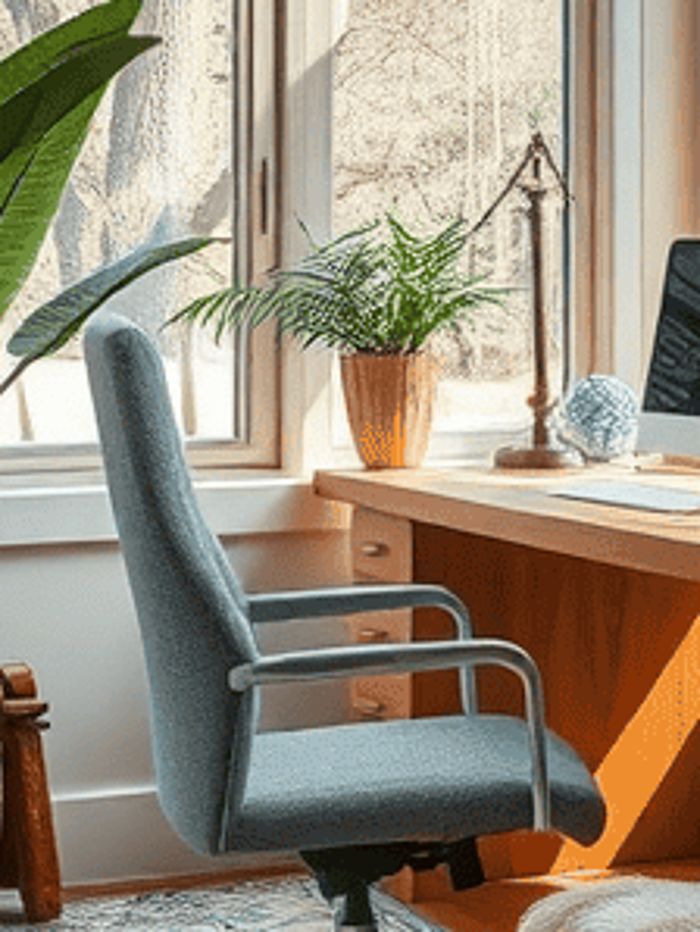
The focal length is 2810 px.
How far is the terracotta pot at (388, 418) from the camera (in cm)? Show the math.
Endpoints: (388, 354), (388, 469)
Real size ≈ 19.6 cm
Size in pixels = 469 - 354 = 115 px
Distance from the camera = focal length × real size / size in pixels = 2810 × 19.6 / 115 = 478.9 cm
